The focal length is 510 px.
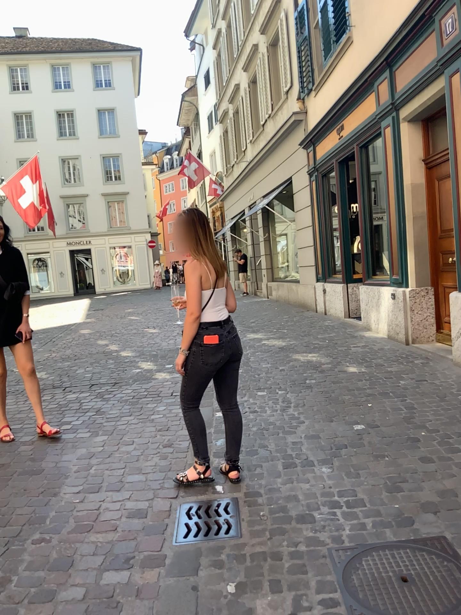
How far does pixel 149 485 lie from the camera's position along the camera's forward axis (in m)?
2.94

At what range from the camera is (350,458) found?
10.1 ft

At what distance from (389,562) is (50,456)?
92.7 inches

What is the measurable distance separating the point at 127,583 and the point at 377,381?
316cm

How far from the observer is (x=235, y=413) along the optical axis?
9.66 ft

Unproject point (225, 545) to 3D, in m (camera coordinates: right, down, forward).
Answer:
(-0.03, 1.08, 2.30)

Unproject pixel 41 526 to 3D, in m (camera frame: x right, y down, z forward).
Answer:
(-0.95, 1.10, 2.56)

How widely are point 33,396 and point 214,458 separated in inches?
60.6

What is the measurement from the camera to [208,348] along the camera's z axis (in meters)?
2.78

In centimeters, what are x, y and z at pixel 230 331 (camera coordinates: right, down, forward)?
(-1, 15, 288)

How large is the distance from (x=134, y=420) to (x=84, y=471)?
919 mm

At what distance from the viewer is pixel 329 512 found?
250cm

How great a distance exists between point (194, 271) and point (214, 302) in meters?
0.21

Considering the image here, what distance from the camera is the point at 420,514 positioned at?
240cm

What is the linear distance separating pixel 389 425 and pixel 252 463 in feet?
3.51

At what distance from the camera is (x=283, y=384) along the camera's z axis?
4898 mm

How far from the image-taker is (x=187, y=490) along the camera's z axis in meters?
2.85

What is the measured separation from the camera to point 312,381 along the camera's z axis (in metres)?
4.89
